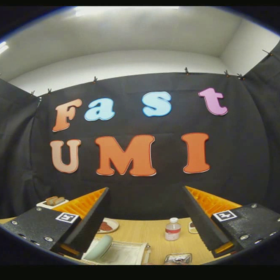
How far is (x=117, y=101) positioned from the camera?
837mm

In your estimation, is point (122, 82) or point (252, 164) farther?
point (122, 82)

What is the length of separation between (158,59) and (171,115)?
40.95 inches

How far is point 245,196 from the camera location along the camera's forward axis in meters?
0.60

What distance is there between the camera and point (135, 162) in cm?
73.3

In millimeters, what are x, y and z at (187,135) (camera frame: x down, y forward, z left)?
(-26, 728, -258)

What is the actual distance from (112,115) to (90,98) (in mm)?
243

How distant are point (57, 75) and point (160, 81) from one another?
1.30 meters

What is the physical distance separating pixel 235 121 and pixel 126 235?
96.8cm

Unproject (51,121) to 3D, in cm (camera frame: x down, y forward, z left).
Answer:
(-16.0, 88.5, 66.3)

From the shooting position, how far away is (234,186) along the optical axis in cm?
63.7

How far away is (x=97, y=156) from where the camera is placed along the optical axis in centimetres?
77.9

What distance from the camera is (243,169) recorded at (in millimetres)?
650

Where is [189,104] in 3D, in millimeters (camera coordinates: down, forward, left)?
(-244, 771, -300)

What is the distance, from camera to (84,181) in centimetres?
75.8

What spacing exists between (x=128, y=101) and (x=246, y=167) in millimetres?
879

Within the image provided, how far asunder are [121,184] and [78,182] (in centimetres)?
28.1

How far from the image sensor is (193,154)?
2.310 feet

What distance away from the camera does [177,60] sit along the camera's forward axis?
51.56 inches
